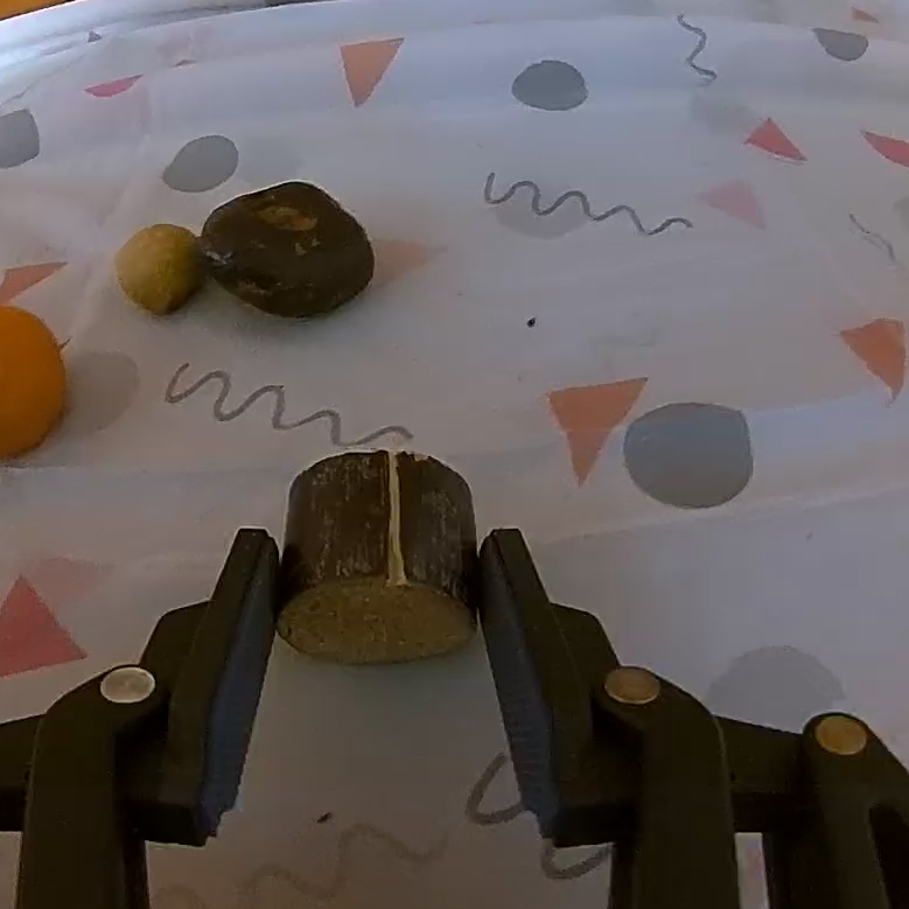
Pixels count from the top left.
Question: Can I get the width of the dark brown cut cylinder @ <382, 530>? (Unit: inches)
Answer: around 1.2 inches

